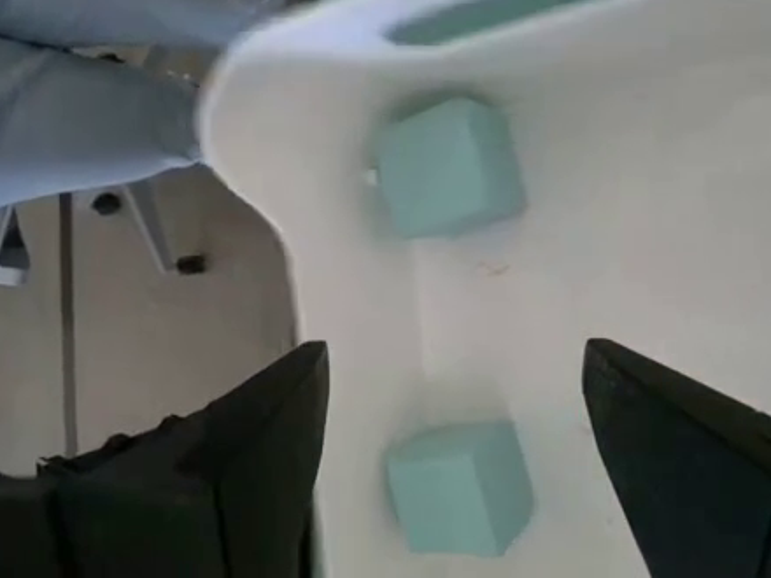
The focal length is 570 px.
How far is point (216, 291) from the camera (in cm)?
135.6
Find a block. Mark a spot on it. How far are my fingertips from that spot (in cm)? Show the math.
Where the fingertips would meet: pixel (454, 362), depth ≈ 10.9 cm
Block: pixel (459, 487), depth ≈ 16.3 cm
Ahead = object depth − fingertip depth = 16.3 − 10.9 = 5.4 cm
Right of the fingertips ≈ 0.7 cm
Down from the fingertips ≈ 4.5 cm
Total distance = √(ahead² + right² + down²) = √(5.4² + 0.7² + 4.5²) = 7.1 cm
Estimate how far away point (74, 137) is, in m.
0.551
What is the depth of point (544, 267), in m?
0.172
